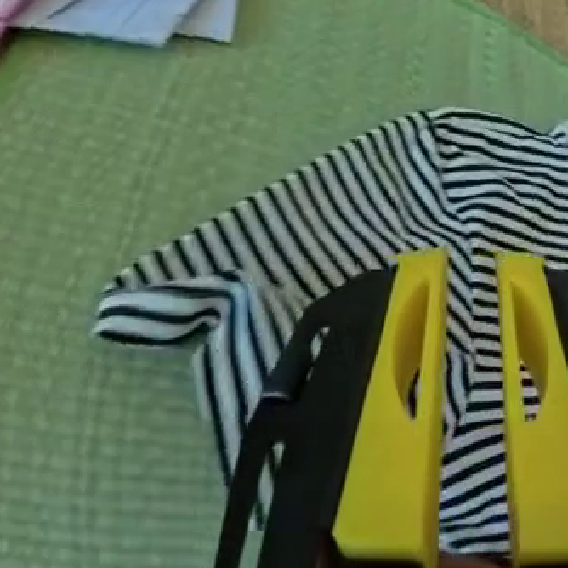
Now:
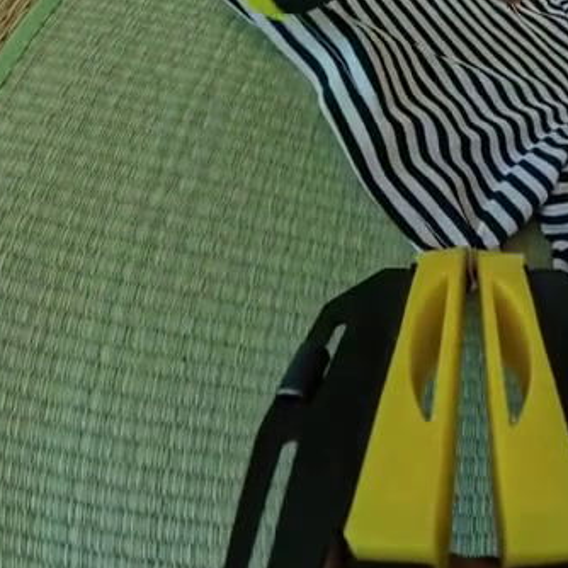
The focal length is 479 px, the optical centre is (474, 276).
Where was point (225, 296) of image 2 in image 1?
out of view
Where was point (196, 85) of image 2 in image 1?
[83, 438]
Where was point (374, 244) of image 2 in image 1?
out of view
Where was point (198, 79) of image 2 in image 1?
[82, 428]
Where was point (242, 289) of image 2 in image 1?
out of view
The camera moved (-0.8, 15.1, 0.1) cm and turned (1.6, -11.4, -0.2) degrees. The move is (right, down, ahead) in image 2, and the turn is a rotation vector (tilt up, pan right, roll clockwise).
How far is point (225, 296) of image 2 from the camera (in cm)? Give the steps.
Match in image 1: out of view, so can't triangulate
Estimated depth ~ 15.7 cm
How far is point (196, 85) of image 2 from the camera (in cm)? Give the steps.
Match in image 1: (83, 438)
Lens distortion: too large to triangulate
Estimated depth ~ 17.5 cm
